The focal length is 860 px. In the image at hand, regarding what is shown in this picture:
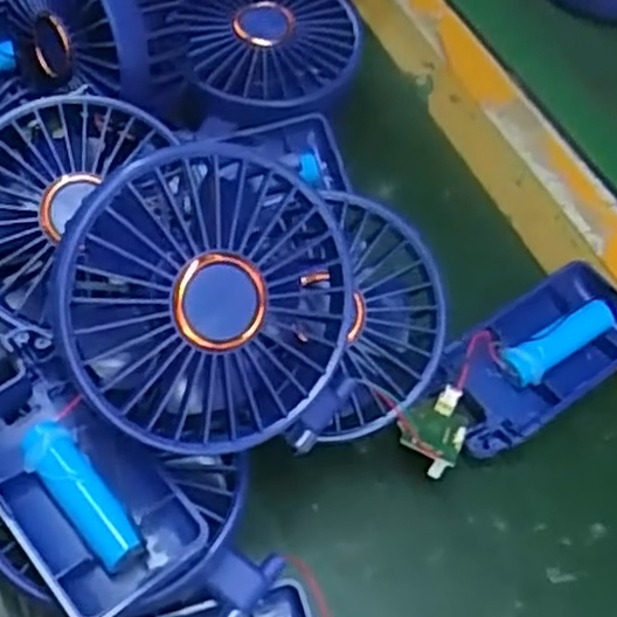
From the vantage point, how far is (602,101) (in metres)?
0.48

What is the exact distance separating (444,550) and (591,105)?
0.29 meters

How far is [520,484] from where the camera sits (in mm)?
327

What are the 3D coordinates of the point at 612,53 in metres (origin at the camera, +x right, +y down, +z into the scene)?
(0.165, -0.139, 0.478)

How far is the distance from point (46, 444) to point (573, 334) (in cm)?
20.4

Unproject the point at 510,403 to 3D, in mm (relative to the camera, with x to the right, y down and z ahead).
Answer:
(78, 37, 340)

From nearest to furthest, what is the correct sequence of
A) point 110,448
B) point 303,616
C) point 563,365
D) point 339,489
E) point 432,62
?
point 110,448 < point 303,616 < point 339,489 < point 563,365 < point 432,62

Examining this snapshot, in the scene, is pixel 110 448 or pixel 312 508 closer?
pixel 110 448

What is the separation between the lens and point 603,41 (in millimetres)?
479

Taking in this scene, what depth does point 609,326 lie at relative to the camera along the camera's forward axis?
349mm

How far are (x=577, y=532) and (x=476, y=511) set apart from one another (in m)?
0.04

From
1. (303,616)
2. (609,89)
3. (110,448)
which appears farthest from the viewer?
(609,89)

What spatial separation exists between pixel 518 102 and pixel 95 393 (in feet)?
0.91

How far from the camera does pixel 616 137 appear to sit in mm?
502

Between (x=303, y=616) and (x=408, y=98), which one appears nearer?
(x=303, y=616)

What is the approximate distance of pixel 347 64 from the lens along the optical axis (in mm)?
380

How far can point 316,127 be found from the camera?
0.37 meters

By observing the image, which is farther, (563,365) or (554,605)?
(563,365)

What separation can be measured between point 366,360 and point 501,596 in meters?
0.09

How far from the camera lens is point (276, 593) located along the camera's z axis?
28.5 centimetres

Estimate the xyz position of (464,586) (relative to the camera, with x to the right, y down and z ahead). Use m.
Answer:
(0.054, 0.096, 0.305)

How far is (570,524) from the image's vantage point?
1.056 ft
